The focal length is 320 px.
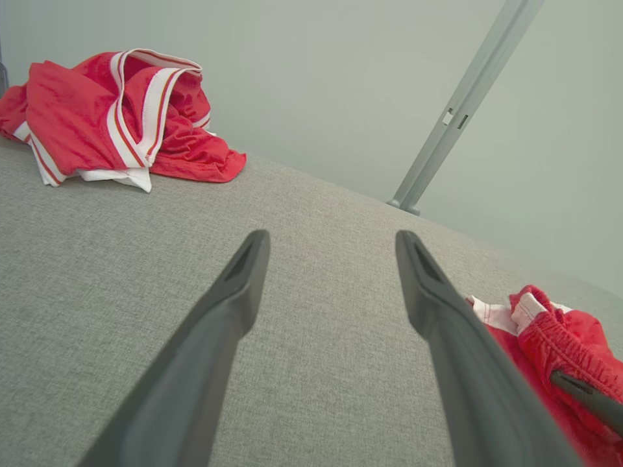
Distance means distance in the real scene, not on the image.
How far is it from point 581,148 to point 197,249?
885mm

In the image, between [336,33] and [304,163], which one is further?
[304,163]

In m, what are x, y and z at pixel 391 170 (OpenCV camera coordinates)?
(0.196, -0.153, 0.753)

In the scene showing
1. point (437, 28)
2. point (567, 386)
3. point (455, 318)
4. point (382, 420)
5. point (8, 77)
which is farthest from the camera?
point (8, 77)

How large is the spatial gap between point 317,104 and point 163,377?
2.250 feet

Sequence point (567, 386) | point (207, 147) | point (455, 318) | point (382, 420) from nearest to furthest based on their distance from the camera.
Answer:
point (455, 318)
point (382, 420)
point (567, 386)
point (207, 147)

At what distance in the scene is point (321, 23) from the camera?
0.587m

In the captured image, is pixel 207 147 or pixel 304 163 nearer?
pixel 207 147

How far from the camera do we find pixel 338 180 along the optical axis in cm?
77.3

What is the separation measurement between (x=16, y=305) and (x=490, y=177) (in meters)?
0.859

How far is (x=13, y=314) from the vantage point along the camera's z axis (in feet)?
0.582

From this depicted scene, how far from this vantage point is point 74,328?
18.4cm

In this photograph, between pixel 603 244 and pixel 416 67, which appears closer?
pixel 416 67

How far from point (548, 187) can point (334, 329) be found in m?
0.803

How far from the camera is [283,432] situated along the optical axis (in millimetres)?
181

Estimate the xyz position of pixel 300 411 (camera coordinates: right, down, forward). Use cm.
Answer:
(-0.6, 10.7, 19.1)

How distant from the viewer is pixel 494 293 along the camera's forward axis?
0.361 meters

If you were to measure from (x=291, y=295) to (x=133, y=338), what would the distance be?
0.110 metres

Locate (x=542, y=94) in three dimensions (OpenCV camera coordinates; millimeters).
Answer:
(505, -304, 645)

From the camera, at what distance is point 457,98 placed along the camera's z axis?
0.656 meters

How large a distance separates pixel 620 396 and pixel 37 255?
0.415 m

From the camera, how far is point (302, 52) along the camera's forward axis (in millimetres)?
616

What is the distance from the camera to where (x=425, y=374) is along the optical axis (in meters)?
0.237
